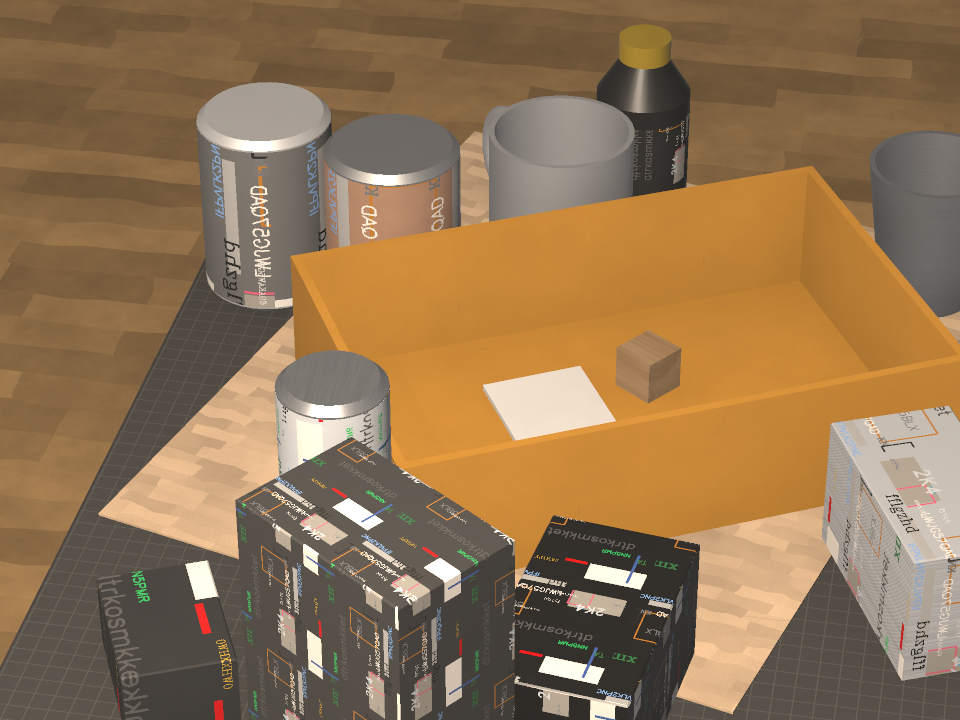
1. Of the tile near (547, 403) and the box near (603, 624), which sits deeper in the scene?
The tile.
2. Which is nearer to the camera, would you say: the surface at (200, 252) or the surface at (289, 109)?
The surface at (289, 109).
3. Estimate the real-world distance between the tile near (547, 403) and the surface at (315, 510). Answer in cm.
Around 37 centimetres.
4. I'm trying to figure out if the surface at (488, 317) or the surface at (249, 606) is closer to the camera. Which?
The surface at (249, 606).
